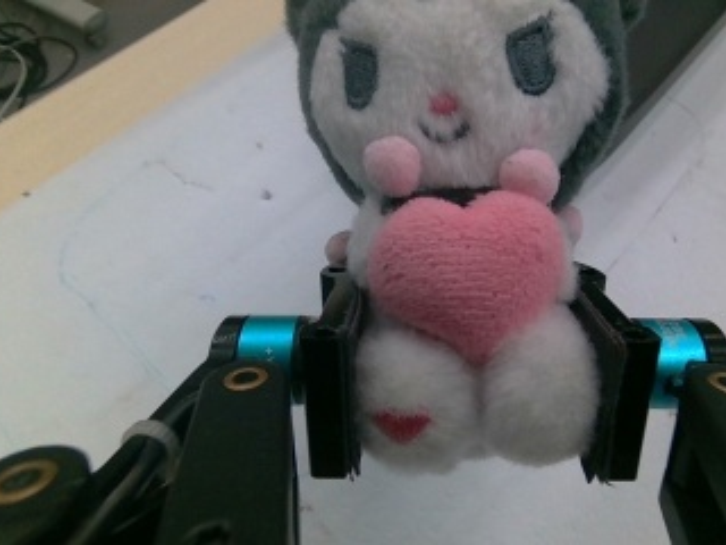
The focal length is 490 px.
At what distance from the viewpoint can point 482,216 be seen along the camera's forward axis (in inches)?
2.58

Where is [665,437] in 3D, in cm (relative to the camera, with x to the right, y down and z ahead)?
(11.8, 6.4, 18.1)

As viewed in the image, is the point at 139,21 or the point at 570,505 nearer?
the point at 570,505

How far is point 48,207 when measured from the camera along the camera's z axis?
26.1 cm

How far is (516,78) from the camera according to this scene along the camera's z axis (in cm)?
6.9

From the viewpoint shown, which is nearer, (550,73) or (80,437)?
(550,73)

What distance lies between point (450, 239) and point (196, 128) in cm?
24.7

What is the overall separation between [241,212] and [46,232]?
0.312 ft

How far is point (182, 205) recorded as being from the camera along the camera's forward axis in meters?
0.254

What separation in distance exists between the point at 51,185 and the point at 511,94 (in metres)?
0.269

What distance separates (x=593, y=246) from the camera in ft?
0.725

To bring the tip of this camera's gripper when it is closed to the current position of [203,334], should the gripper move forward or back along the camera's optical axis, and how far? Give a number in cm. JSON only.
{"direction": "forward", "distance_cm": 10.9}

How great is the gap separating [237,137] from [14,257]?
120mm

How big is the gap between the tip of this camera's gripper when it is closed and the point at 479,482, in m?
0.103

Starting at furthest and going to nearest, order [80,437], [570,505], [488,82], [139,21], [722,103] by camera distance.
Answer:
1. [139,21]
2. [722,103]
3. [80,437]
4. [570,505]
5. [488,82]

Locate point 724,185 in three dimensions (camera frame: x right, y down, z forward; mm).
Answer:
(181, -44, 229)

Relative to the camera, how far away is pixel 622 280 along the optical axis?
0.212 m

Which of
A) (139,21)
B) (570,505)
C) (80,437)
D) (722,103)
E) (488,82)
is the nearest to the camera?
(488,82)

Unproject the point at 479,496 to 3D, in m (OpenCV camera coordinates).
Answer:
(0.044, 0.083, 0.180)

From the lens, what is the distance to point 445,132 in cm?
7.2

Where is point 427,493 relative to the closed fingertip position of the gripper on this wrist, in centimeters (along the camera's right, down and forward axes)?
(0.4, 7.5, 7.0)

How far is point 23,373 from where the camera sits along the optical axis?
0.729 ft

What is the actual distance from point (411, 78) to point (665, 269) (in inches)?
7.65

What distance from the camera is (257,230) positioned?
24.3cm

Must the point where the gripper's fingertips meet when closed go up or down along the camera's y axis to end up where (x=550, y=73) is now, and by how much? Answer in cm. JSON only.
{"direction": "up", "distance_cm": 3.6}

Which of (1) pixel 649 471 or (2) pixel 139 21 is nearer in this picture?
(1) pixel 649 471
